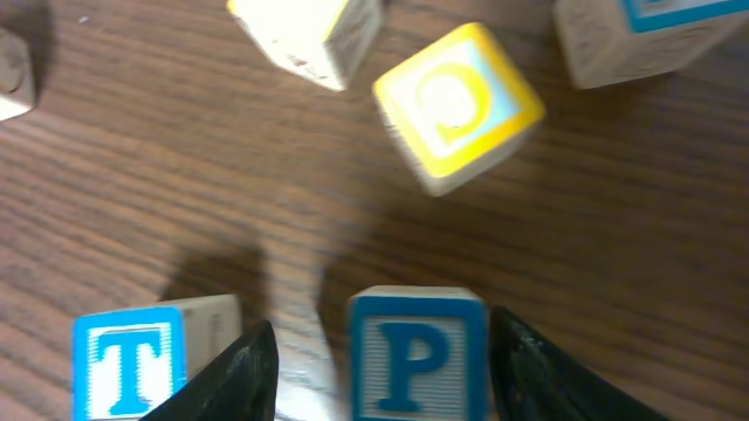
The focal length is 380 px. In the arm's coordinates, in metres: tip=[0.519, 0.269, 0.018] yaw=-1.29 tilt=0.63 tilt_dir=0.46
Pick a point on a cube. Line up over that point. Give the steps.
Cube: at (417, 325)
Where the gripper would land: (369, 347)
Offset right in the picture: about 0.012 m
Offset up in the picture: about 0.006 m
Picture right, in the arm's axes = (cos(yaw), sin(yaw)) = (cos(-1.29), sin(-1.29)) = (0.277, -0.961)
Picture up, in the arm's axes = (-sin(yaw), cos(yaw)) = (0.961, 0.277)
Move = offset right * picture right + offset up * picture up = 0.012 * (0.277, -0.961) + 0.006 * (0.961, 0.277) = (0.009, -0.010) m
New position = tip + move = (0.519, 0.269) + (0.009, -0.010) = (0.528, 0.259) m
Length of the move = sqrt(0.009^2 + (-0.010)^2) = 0.013 m
Lined up before moving (within 0.02 m)? 0.013 < 0.02, so yes
